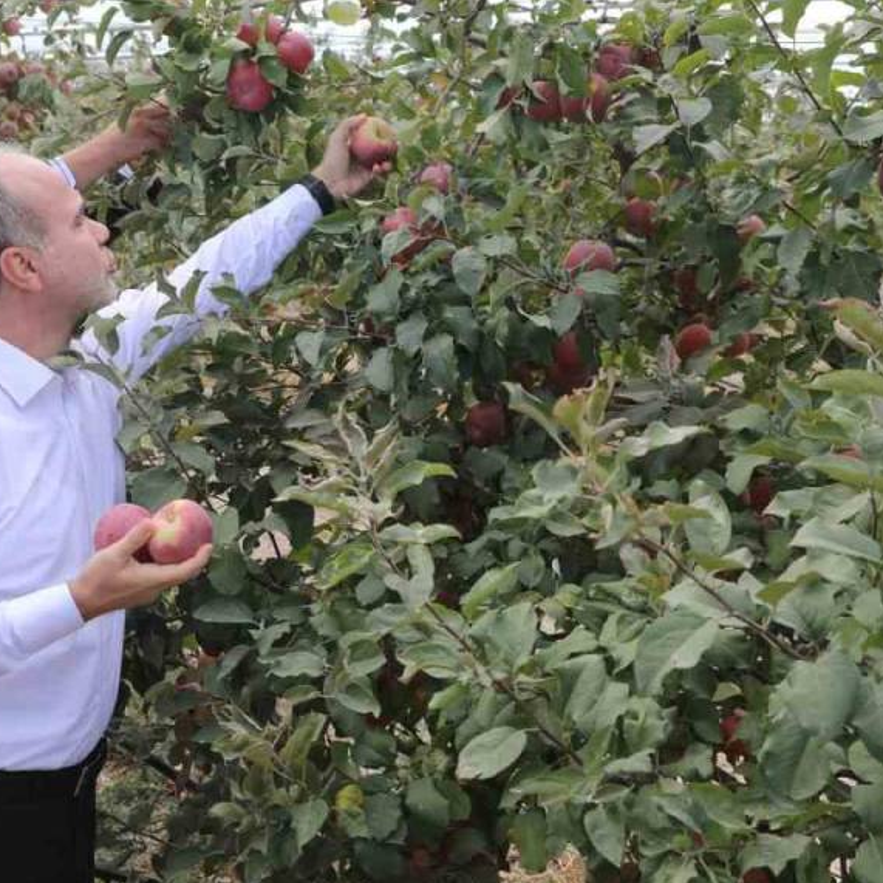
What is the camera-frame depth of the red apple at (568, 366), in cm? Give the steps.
Opposite edges: (568, 331), (568, 392)
Physical span across the view ≈ 8.5 cm
Span in pixels = 392 - 331 = 61 px
Focal length ≈ 1710 px
Depth = focal length * physical span / span in pixels = 1710 * 8.5 / 61 = 238.3 cm
